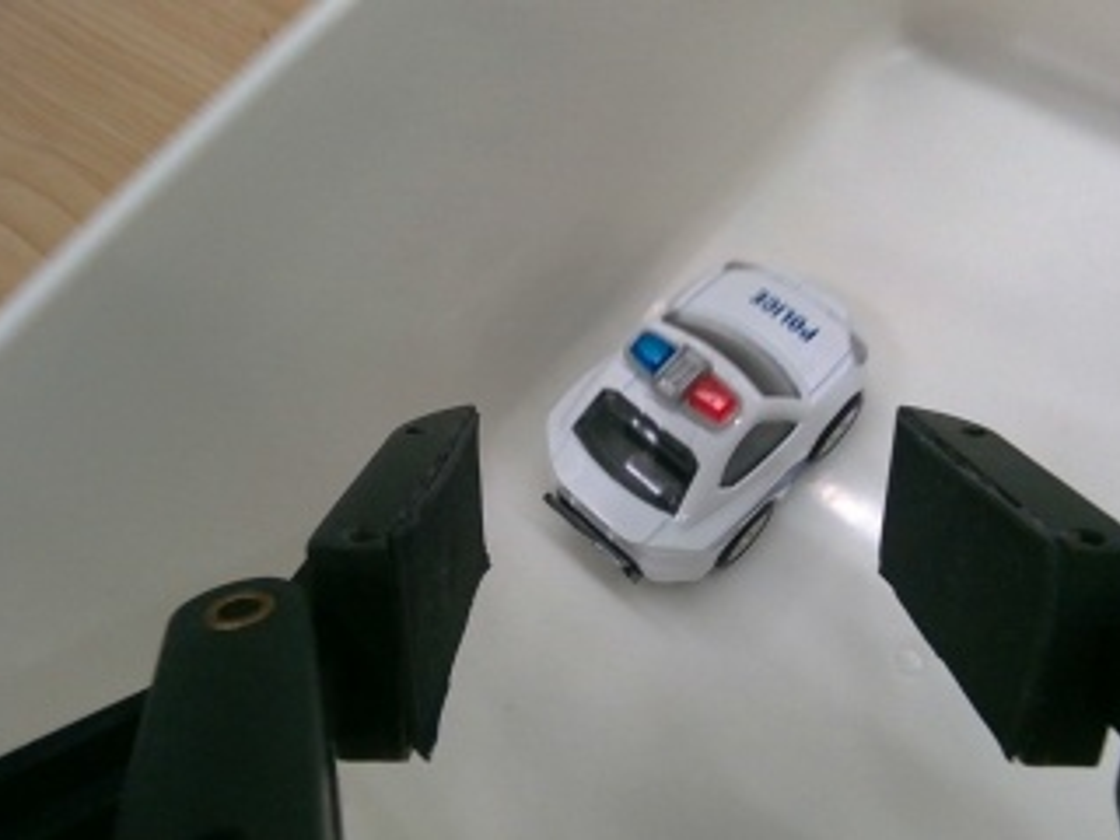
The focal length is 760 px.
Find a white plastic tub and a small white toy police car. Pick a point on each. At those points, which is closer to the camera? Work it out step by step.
White plastic tub: at (1055, 176), depth ≈ 16.6 cm
Small white toy police car: at (687, 428), depth ≈ 12.8 cm
Depths: 12.8 < 16.6
Answer: small white toy police car
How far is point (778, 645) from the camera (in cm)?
14.6
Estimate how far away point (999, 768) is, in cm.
13.3
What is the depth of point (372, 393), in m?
0.132
